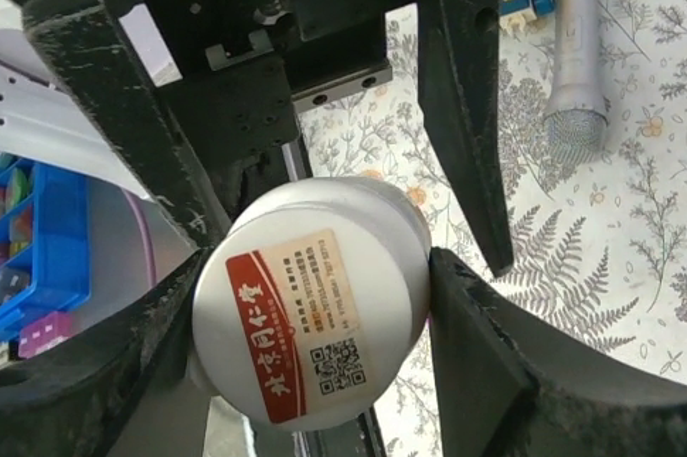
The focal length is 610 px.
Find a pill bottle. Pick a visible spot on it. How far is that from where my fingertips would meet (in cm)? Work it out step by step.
Where the fingertips would meet: pixel (324, 257), depth: about 14.9 cm
Pill bottle: pixel (310, 302), depth: about 11.4 cm
Forward = object depth - fingertip depth = 11.4 - 14.9 = -3.5 cm
Right of the fingertips: about -0.2 cm
Down from the fingertips: about 0.4 cm
Total distance = sqrt(forward^2 + right^2 + down^2) = sqrt((-3.5)^2 + (-0.2)^2 + 0.4^2) = 3.5 cm
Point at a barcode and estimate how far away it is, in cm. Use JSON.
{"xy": [336, 358], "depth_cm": 11.5}
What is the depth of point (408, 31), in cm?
64.2
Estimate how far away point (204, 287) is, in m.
0.111
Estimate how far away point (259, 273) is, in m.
0.112
